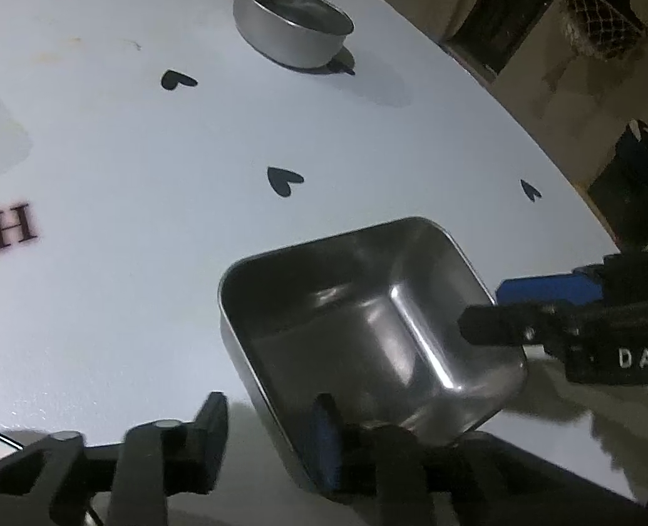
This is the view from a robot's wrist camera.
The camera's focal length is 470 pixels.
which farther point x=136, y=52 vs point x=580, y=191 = Point x=580, y=191.
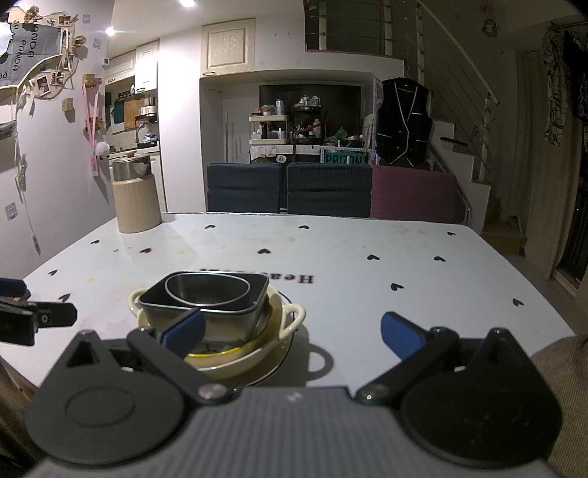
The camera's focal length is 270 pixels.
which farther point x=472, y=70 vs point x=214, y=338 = Point x=472, y=70.
